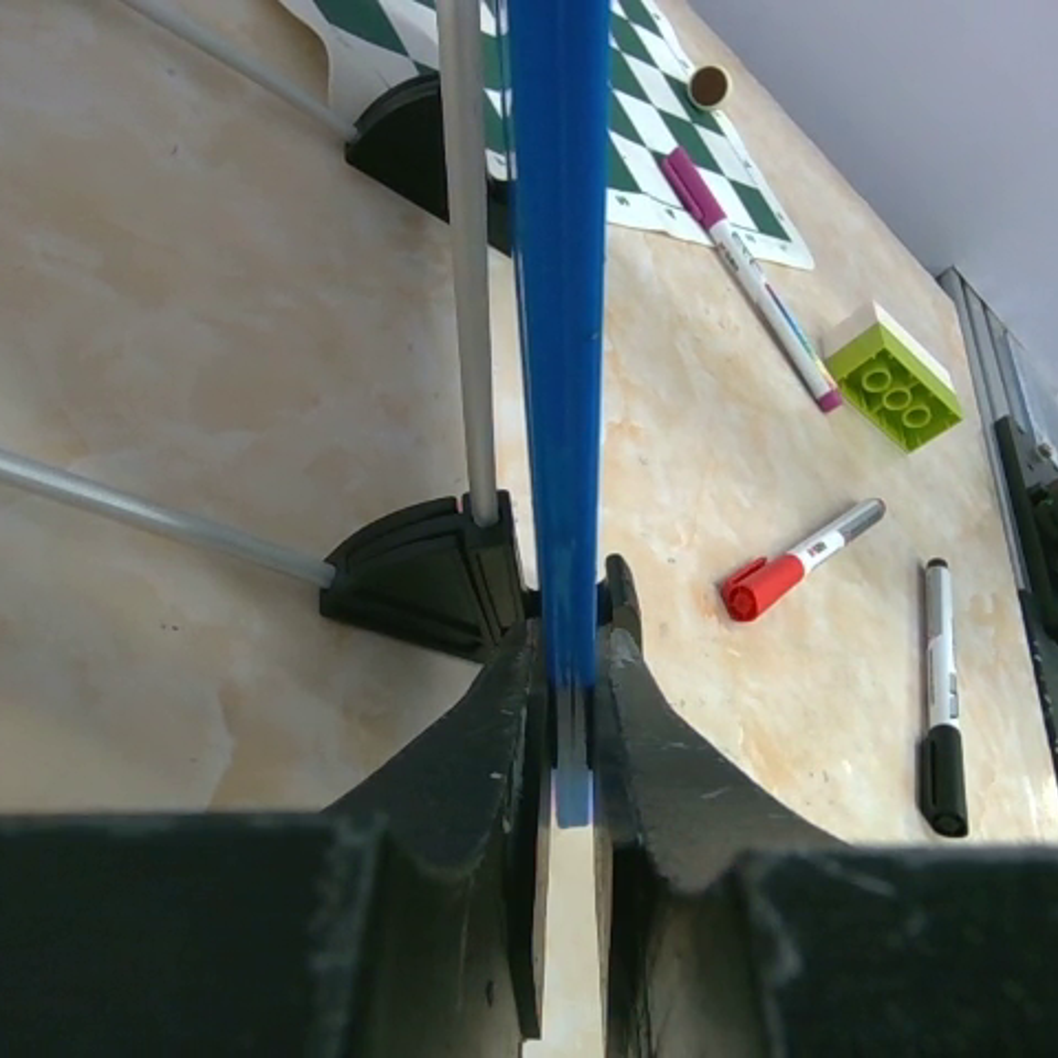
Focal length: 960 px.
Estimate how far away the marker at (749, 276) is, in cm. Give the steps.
Physical size ≈ 14.1 cm
Edge pixels: (669, 155), (836, 406)
Apparent size = sqrt((836 - 669)^2 + (406 - 155)^2) = 301 px
Depth = focal length * physical size / apparent size = 960 * 14.1 / 301 = 45.0 cm
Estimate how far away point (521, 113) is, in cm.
6.4
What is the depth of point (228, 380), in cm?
20.2
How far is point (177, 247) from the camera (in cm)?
21.1
